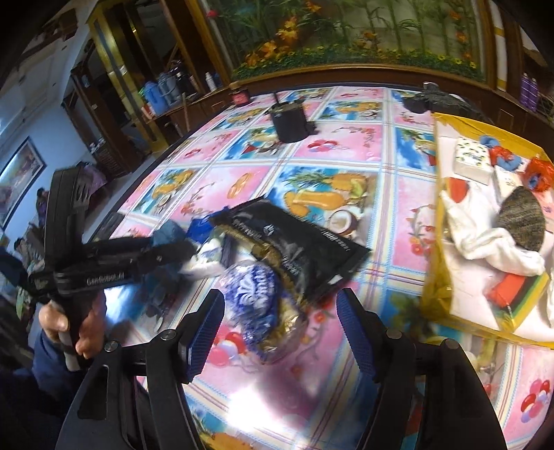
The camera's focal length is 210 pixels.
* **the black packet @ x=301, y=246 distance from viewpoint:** 16.0 cm
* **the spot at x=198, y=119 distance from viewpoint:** 135.4 cm
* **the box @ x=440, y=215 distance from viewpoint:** 13.2 cm
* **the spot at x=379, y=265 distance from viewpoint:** 16.2 cm
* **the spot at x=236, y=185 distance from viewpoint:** 28.7 cm
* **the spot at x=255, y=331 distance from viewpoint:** 13.5 cm
